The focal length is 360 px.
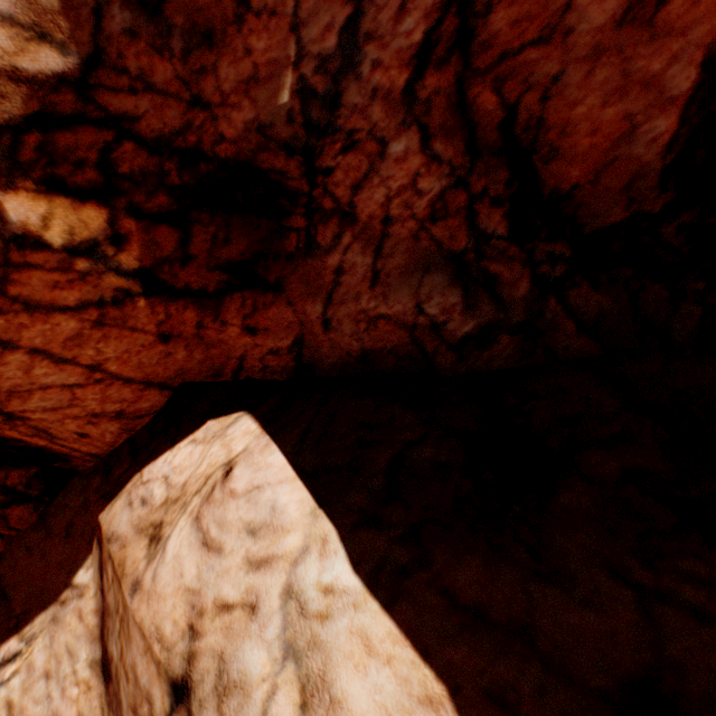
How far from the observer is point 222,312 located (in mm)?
5133

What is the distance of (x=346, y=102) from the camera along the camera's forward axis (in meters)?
3.98

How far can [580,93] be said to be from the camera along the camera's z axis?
366 centimetres

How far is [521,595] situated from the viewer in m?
2.62

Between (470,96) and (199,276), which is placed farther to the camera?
(199,276)

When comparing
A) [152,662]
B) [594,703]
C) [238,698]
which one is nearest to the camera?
[594,703]

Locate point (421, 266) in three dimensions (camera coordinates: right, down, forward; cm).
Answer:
(79, -114, 446)

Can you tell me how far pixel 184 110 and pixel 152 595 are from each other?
5.36m

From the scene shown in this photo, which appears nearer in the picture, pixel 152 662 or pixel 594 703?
pixel 594 703

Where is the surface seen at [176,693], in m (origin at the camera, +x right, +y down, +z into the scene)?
(-1.65, 3.03, 3.24)

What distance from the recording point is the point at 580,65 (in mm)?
3600

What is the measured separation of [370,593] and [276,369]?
337 cm

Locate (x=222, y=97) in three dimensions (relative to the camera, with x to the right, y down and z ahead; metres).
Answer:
(-1.53, -2.93, 4.03)

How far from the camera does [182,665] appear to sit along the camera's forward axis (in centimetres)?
329

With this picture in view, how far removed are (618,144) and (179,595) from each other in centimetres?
658

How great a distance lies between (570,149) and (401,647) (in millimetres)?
5111

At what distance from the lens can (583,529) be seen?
2.90 metres

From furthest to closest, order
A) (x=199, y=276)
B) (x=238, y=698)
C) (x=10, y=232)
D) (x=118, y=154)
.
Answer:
1. (x=199, y=276)
2. (x=118, y=154)
3. (x=10, y=232)
4. (x=238, y=698)

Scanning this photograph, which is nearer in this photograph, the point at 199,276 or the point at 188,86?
the point at 188,86

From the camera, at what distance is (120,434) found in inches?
226

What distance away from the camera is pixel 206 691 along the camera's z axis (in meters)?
3.08

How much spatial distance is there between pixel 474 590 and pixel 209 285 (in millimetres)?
4693

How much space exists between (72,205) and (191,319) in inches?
69.7
